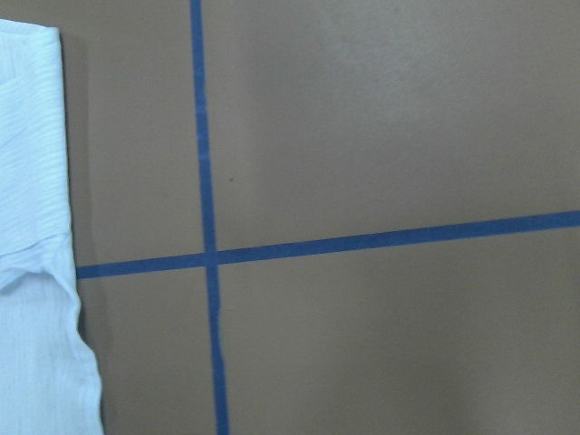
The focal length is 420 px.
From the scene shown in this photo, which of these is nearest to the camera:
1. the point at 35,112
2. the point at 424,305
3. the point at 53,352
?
the point at 424,305

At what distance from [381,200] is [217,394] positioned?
6.98 inches

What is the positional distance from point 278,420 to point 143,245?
6.35 inches

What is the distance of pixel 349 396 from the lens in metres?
0.276

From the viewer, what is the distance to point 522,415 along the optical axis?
0.829 ft

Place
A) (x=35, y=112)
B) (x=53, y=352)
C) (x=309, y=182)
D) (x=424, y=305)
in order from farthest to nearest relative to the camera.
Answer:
(x=35, y=112) > (x=53, y=352) > (x=309, y=182) > (x=424, y=305)

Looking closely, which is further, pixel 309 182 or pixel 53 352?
pixel 53 352

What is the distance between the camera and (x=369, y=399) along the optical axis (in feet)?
0.895

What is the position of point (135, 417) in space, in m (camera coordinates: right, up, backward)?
(-0.114, -0.147, -0.306)

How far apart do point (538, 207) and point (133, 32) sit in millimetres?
336

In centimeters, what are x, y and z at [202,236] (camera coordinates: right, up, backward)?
(-6.6, -1.6, -31.3)

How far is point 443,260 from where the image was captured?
274 mm

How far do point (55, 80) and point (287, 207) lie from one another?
0.226 metres

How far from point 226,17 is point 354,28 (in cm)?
10.4

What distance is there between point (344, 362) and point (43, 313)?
238mm

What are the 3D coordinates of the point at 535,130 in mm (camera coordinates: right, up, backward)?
(158, 55, -272)

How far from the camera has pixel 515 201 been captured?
10.59 inches

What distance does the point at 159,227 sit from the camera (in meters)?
0.322

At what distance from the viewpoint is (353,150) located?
29.6 cm

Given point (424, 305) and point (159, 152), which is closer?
point (424, 305)

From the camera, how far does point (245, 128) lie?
0.317 metres

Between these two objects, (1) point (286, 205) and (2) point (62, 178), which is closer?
(1) point (286, 205)

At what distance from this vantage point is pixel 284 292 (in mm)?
294
